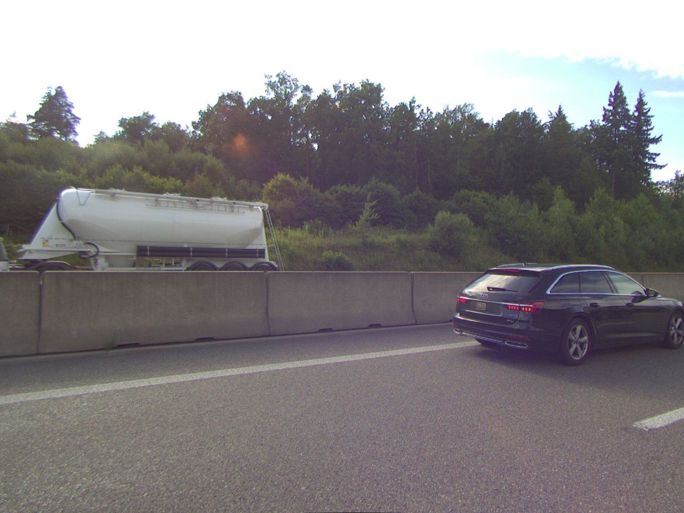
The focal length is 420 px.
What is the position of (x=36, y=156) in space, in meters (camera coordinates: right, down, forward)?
(-31.70, -9.95, 45.01)

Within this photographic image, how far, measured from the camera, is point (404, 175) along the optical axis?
75.4 meters

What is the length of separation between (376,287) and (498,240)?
40.2m

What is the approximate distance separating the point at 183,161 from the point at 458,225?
36896 mm

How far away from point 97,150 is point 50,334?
168 feet

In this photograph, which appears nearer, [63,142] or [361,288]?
[361,288]

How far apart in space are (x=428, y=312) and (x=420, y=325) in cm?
67

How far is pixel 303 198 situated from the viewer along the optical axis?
1682 inches

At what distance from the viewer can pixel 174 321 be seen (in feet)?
23.8

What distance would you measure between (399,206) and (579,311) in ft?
145

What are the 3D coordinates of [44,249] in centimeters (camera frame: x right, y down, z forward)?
(-819, -18, 1193)

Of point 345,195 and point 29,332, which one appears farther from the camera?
point 345,195

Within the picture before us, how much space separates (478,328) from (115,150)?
54.2 m

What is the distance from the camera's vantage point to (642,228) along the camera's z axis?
5861 centimetres

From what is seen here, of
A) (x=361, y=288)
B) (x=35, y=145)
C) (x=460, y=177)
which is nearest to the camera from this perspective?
(x=361, y=288)

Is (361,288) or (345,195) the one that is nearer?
(361,288)

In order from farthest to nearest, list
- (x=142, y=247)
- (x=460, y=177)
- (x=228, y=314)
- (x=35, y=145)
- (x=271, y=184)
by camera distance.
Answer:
(x=460, y=177), (x=35, y=145), (x=271, y=184), (x=142, y=247), (x=228, y=314)

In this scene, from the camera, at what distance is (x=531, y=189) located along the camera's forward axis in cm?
7756

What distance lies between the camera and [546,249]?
1886 inches

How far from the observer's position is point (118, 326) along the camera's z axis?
688cm

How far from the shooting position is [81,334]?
6.56 meters

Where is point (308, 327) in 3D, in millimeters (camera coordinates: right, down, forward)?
(-658, 1348, 8297)

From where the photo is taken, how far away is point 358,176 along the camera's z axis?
68491mm
